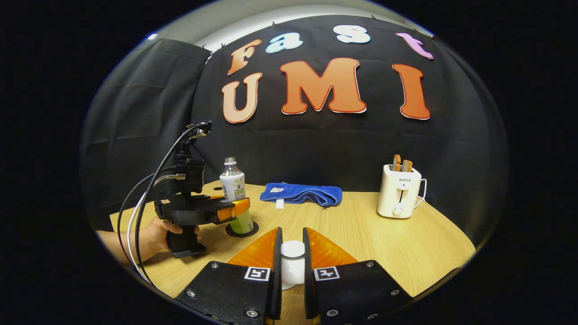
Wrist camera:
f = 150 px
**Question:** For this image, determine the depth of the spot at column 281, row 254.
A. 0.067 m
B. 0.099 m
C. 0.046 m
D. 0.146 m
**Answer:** B.

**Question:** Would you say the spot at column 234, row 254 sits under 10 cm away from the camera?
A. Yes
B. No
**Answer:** B.

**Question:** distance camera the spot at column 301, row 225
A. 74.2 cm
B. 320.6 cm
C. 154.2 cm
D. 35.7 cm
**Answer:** D.

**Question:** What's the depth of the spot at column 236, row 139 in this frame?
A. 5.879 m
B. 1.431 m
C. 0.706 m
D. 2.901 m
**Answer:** C.

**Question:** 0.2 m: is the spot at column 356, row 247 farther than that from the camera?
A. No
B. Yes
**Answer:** B.

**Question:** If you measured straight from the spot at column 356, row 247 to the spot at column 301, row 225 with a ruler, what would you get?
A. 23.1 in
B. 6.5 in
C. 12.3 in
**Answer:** B.

